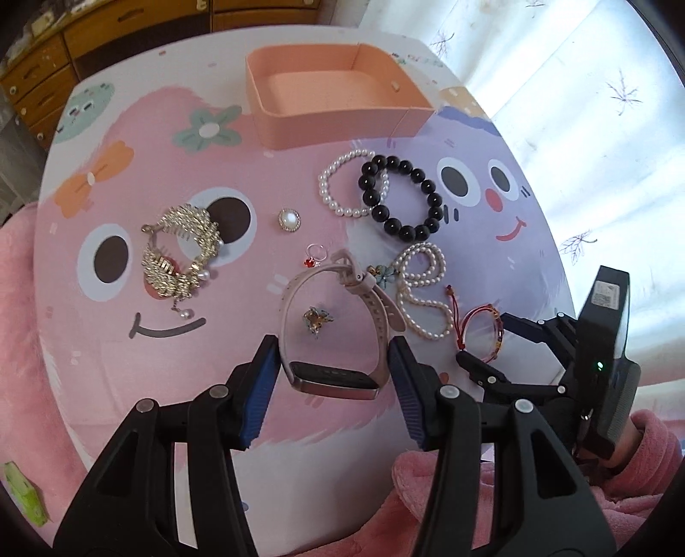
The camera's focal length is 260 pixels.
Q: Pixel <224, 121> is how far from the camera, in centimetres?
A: 22.1 centimetres
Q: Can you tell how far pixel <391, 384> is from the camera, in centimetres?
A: 20.1 centimetres
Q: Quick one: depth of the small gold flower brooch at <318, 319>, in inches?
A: 7.4 inches
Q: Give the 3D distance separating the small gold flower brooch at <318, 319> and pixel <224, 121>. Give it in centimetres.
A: 21.5 centimetres
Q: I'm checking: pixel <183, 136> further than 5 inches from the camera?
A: yes
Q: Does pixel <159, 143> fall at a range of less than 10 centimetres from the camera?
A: no
